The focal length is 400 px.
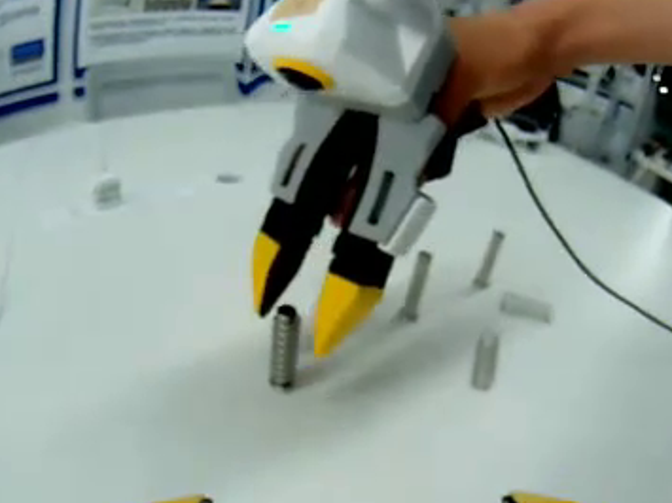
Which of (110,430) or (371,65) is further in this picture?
(110,430)

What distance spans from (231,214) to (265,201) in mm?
57

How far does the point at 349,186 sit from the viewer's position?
0.224 metres

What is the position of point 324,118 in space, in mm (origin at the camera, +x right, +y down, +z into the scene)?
(-6, -71, 205)

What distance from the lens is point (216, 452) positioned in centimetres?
18.7

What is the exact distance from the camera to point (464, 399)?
24.3 centimetres

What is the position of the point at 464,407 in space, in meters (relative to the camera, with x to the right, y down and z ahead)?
(0.084, 0.100, 0.238)

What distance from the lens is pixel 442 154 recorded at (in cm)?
18.7

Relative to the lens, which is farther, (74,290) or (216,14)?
(216,14)

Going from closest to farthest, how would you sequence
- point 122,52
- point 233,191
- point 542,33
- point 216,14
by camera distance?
point 542,33
point 233,191
point 122,52
point 216,14

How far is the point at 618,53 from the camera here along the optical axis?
180mm

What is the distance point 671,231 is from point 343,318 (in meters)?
1.124

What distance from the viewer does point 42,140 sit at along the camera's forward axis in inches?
27.66

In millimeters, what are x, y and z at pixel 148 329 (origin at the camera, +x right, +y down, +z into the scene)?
(-135, 52, 261)

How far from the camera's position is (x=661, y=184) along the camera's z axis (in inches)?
162.94

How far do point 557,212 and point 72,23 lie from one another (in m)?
2.118

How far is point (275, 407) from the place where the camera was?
22.0 cm

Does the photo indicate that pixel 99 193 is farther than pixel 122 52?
No

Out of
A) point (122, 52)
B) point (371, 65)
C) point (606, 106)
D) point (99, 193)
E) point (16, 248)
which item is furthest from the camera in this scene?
point (606, 106)

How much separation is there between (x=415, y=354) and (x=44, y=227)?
41.2 cm

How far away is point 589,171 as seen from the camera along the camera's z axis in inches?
49.01

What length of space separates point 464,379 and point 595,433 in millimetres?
111

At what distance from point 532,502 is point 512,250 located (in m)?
0.423
